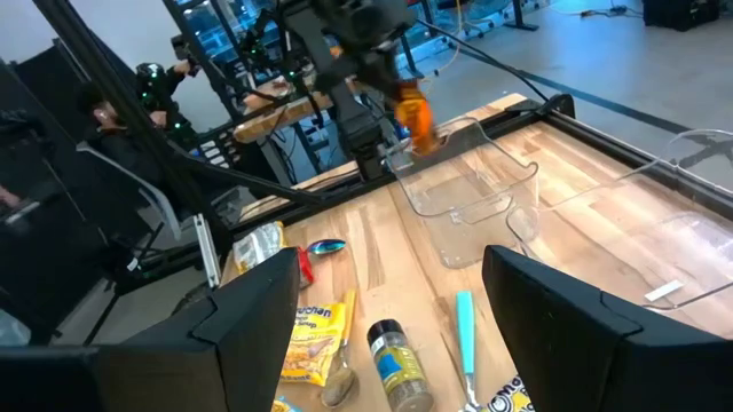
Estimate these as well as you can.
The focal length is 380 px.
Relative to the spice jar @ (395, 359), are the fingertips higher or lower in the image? higher
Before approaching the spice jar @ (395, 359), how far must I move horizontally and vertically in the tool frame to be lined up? right 2.2 centimetres / down 23.6 centimetres
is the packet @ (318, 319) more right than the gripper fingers no
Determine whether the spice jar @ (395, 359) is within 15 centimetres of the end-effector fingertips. no
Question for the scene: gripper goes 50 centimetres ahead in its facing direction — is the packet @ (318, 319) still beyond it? no
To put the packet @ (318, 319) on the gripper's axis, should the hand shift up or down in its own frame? down
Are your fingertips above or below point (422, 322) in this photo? above
